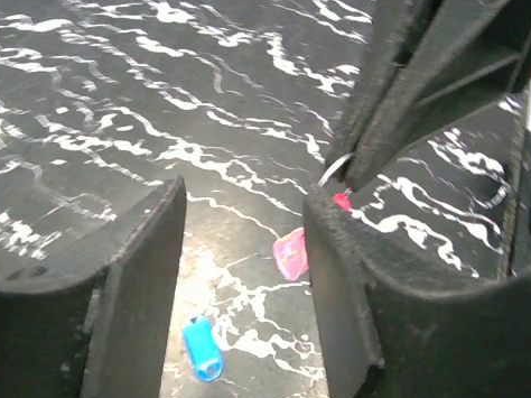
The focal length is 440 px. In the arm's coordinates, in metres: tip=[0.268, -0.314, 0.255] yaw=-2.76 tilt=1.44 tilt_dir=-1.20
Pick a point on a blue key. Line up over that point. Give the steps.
Blue key: pixel (204, 352)
Spot straight below the gripper: (212, 322)
Offset right in the picture ≈ -0.005 m
Offset up in the picture ≈ -0.023 m
Picture right, in the arm's axes = (cos(yaw), sin(yaw)) = (cos(-2.76), sin(-2.76)) = (-0.928, -0.372)
Picture up, in the arm's axes = (-sin(yaw), cos(yaw)) = (0.372, -0.928)
Move = offset right · picture right + offset up · picture up = -0.005 · (-0.928, -0.372) + (-0.023) · (0.372, -0.928) = (-0.004, 0.023) m
Target = tip + move = (0.268, -0.314) + (-0.004, 0.023) = (0.264, -0.291) m
Length of the move = √((-0.004)² + 0.023²) = 0.023 m
Lined up before the move (within 0.02 m)? 0.023 ≥ 0.02, so no
